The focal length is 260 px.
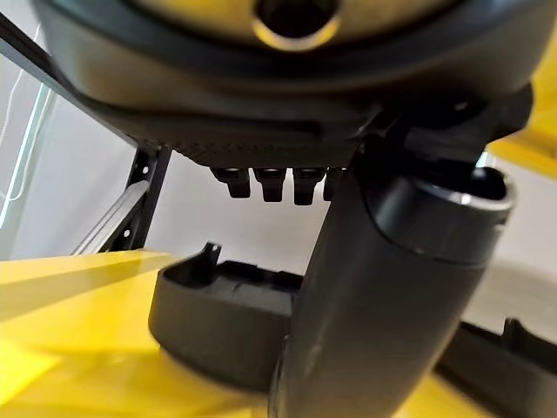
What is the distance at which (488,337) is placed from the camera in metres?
0.121

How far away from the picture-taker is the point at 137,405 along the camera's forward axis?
0.083 m

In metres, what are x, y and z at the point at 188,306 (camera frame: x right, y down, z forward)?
(-0.042, 0.036, 0.111)

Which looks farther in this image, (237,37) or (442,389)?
(442,389)

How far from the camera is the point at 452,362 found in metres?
0.119

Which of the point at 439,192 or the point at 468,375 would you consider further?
the point at 468,375

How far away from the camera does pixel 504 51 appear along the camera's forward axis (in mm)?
42

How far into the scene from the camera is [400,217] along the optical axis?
0.170ft

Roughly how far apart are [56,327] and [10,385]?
4.4cm

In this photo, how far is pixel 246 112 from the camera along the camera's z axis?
0.054 m

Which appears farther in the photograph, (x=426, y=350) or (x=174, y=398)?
(x=174, y=398)

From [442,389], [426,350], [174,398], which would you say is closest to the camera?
[426,350]

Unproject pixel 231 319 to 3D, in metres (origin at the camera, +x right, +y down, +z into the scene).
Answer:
(-0.023, 0.039, 0.106)

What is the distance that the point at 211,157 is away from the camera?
0.088 meters

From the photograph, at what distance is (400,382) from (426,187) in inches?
2.12

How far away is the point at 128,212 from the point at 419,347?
0.481 meters

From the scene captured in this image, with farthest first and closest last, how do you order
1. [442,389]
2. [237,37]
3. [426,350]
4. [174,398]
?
[442,389]
[174,398]
[426,350]
[237,37]

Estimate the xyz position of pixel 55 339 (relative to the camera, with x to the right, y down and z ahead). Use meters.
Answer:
(-0.094, 0.048, 0.106)

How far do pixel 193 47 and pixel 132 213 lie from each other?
0.483 meters

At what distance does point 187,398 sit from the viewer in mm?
94

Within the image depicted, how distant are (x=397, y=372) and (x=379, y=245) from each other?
38mm

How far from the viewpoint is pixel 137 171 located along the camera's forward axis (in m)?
0.491

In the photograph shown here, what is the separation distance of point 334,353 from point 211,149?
0.222 feet
